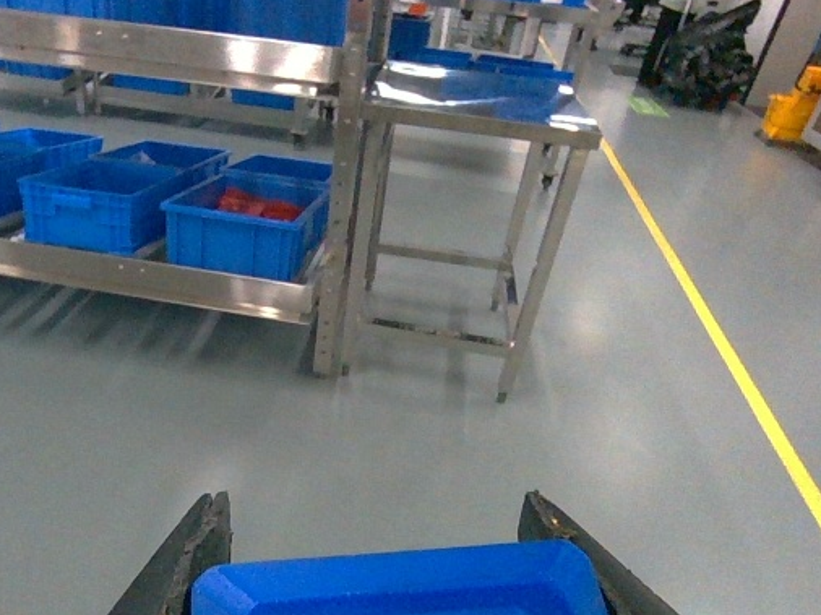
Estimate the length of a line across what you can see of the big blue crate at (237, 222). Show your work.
Physical span: about 37.8 cm
Opposite edges: (166, 212), (316, 234)
Apparent span = sqrt((316 - 166)^2 + (234 - 212)^2) = 152 px
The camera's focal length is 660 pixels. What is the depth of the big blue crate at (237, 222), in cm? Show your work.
Distance = focal length * physical span / apparent span = 660 * 37.8 / 152 = 164.1 cm
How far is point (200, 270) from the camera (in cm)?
162.9
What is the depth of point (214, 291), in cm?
164.8
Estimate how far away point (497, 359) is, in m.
2.086
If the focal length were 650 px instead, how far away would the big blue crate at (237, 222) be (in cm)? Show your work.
Distance = focal length * physical span / apparent span = 650 * 37.8 / 152 = 161.6 cm
